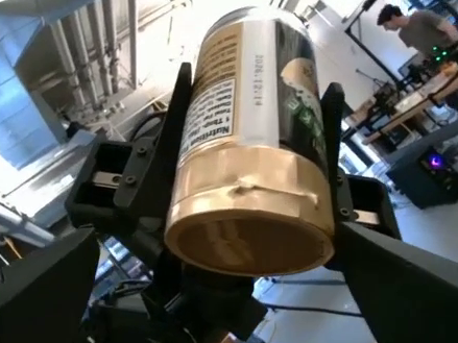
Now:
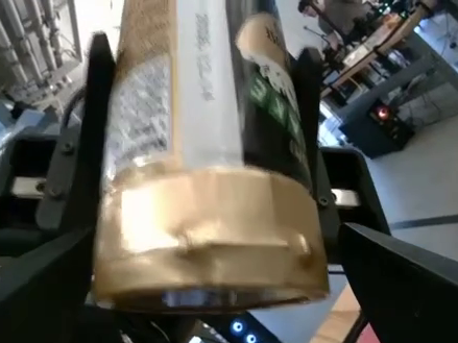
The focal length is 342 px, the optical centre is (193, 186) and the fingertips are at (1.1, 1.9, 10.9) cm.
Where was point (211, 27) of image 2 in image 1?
[264, 63]
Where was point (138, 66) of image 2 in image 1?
[211, 84]
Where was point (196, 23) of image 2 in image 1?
[255, 60]
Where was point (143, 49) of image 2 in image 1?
[216, 74]
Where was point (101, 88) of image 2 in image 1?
[182, 100]
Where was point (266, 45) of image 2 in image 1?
[302, 78]
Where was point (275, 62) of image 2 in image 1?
[308, 89]
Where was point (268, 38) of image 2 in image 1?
[304, 73]
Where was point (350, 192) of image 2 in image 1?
[371, 213]
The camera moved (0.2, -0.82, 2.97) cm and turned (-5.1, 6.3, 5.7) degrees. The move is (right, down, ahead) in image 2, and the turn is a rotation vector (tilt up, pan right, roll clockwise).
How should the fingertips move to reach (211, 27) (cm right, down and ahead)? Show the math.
In image 1: (264, 63)
Lens distortion: small
With the camera's turn undone = (264, 63) rotated by (5.1, -6.3, -5.7) degrees = (213, 25)
Disparity in x = 213 - 211 = 2 px, too small to triangulate
Estimated depth ≈ 8.9 cm
Right of the camera = (x - centre x) × depth / focal length = (211 - 193) × 8.9 / 342 = 0.5 cm
Down from the camera = (y - centre y) × depth / focal length = (27 - 186) × 8.9 / 342 = -4.1 cm
From the fingertips = (right, down, depth) - fingertips = (0.5, -4.1, 8.9) - (1.1, 1.9, 10.9) = (-0.6, -6.0, -2.0) cm
If I closed now, would that point be between the fingertips? no
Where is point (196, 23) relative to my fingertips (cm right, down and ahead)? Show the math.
In image 1: (255, 60)
Lens distortion: small
With the camera's turn undone = (255, 60) rotated by (5.1, -6.3, -5.7) degrees = (204, 22)
Disparity in x = 204 - 196 = 8 px, too small to triangulate
Estimated depth ≈ 9.0 cm
Right of the camera = (x - centre x) × depth / focal length = (196 - 193) × 9.0 / 342 = 0.1 cm
Down from the camera = (y - centre y) × depth / focal length = (23 - 186) × 9.0 / 342 = -4.3 cm
From the fingertips = (right, down, depth) - fingertips = (0.1, -4.3, 9.0) - (1.1, 1.9, 10.9) = (-1.0, -6.2, -1.9) cm
If I closed now, would that point be between the fingertips? no
